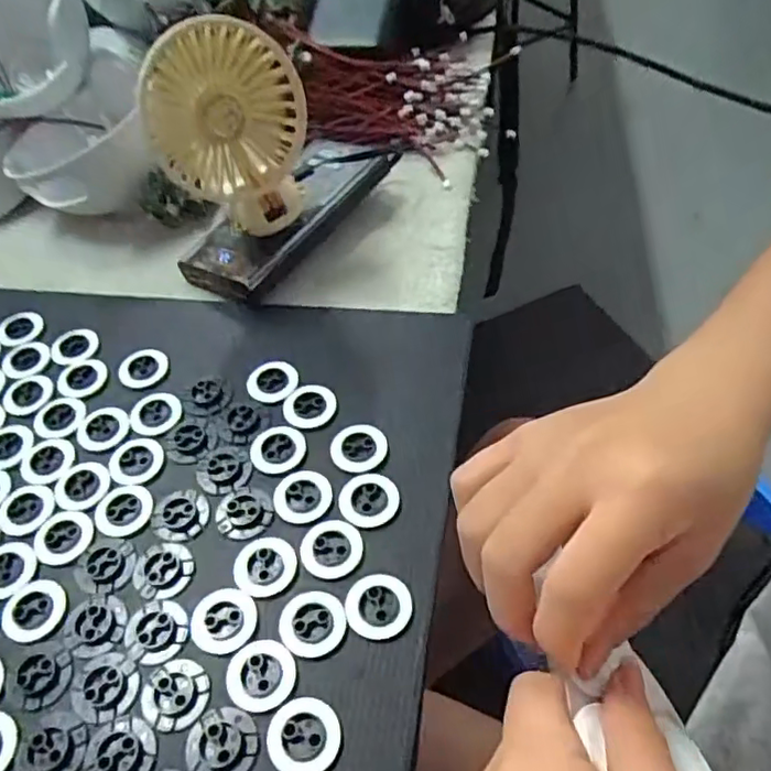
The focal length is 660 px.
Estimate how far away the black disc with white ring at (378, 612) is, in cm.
28.1
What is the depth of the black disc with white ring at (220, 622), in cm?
28.3
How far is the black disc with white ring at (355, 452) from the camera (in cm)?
33.1
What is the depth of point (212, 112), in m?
0.352
